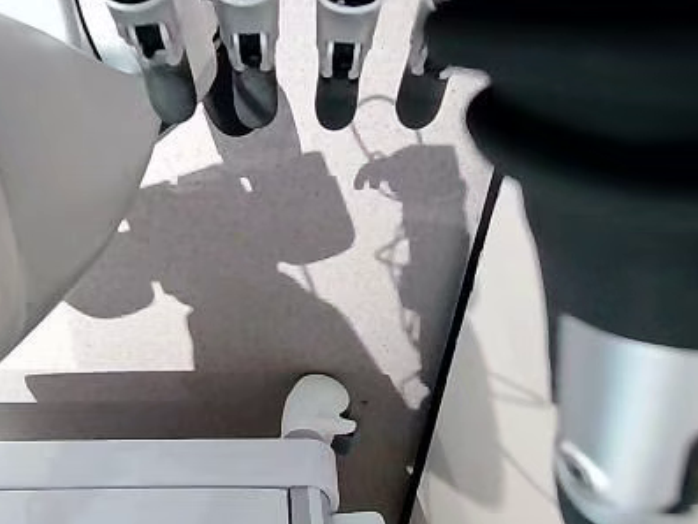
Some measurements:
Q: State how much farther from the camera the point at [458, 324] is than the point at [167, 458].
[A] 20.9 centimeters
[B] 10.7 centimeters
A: [B] 10.7 centimeters
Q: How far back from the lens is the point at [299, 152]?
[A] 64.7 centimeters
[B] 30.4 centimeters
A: [A] 64.7 centimeters
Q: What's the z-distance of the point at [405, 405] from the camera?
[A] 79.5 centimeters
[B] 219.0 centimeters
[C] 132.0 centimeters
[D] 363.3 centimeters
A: [A] 79.5 centimeters
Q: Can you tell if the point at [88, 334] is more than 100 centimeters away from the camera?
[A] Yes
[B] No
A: [B] No
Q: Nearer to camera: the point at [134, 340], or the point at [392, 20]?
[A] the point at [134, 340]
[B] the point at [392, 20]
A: [B] the point at [392, 20]
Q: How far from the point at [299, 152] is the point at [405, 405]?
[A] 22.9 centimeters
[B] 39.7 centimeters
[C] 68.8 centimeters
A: [B] 39.7 centimeters
